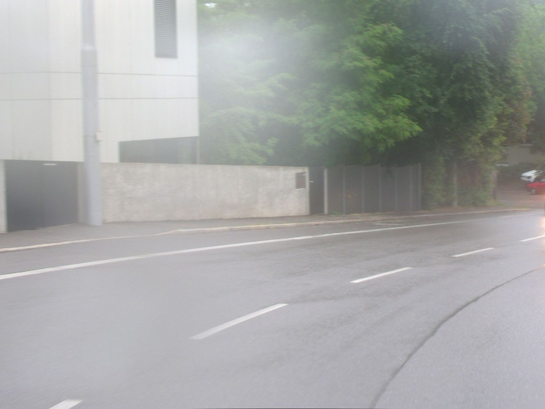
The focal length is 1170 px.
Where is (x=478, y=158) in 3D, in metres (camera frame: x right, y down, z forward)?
(8.70, -1.94, 49.11)

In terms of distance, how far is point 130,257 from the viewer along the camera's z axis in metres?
19.4

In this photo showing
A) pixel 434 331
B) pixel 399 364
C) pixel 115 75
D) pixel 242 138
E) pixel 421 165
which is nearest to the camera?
pixel 399 364

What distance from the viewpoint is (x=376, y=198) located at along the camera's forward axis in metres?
41.0

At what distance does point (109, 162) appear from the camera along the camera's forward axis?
2465 centimetres

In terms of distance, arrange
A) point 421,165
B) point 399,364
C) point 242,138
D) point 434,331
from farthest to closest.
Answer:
point 421,165
point 242,138
point 434,331
point 399,364

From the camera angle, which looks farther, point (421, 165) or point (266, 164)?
point (421, 165)

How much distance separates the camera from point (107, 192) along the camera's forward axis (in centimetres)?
2454

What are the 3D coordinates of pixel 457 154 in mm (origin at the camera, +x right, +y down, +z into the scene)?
(7681, -2056, 48266)

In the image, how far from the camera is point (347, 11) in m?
37.9

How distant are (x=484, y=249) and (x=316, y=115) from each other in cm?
1394

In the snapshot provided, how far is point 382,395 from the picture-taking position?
8.58 m

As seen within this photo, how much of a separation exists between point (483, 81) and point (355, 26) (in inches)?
192

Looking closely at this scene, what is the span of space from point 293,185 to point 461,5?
31.2 feet

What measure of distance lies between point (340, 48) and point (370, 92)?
6.38 ft

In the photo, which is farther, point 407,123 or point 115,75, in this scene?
point 407,123

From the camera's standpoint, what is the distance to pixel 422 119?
39.3 metres

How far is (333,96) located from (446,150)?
288 inches

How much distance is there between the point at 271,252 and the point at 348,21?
1819 cm

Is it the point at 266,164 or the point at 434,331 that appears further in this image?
the point at 266,164

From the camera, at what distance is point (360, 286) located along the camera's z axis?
52.6ft

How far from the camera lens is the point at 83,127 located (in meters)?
27.3

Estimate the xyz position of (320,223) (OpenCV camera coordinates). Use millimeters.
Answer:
(1297, 527, 31878)
